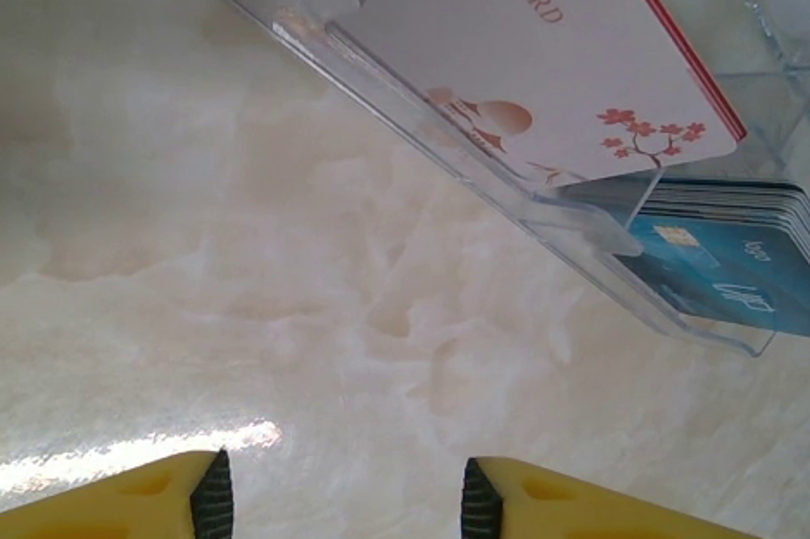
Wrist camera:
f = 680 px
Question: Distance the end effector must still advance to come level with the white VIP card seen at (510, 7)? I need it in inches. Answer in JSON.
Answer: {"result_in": 1.7}

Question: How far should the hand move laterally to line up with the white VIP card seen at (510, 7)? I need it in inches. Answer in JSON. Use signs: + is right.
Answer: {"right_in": 1.0}

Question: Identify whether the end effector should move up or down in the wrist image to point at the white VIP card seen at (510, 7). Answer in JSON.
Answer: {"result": "up"}

